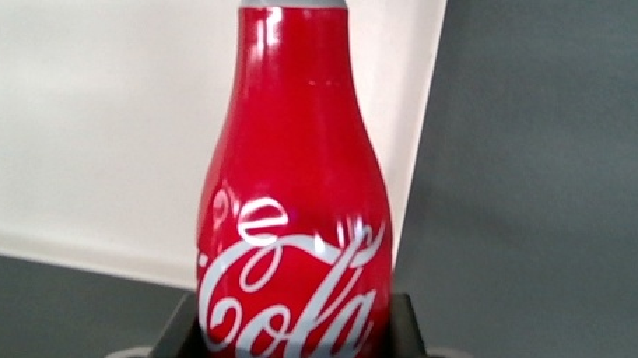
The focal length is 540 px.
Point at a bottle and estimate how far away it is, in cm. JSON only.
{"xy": [294, 231], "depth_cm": 11.5}
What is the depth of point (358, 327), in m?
0.122
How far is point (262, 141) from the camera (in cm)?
11.8
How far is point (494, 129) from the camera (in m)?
0.247
